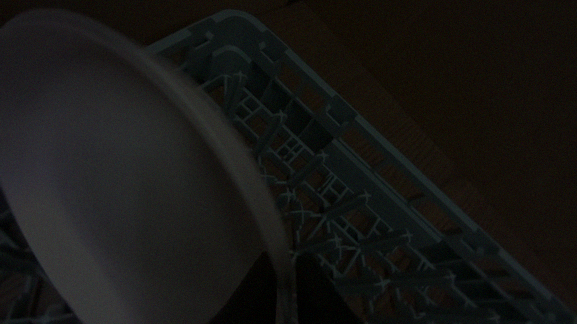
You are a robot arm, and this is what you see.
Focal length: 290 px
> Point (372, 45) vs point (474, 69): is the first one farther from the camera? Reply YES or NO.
YES
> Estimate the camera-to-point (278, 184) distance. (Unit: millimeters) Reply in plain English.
Point (278, 184) sits about 322 millimeters away.
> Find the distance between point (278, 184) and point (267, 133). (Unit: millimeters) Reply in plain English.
Close to 58 millimeters.
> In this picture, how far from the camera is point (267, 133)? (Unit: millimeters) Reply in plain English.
Point (267, 133) sits about 304 millimeters away.
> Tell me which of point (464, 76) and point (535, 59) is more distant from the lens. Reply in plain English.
Point (464, 76) is deeper.
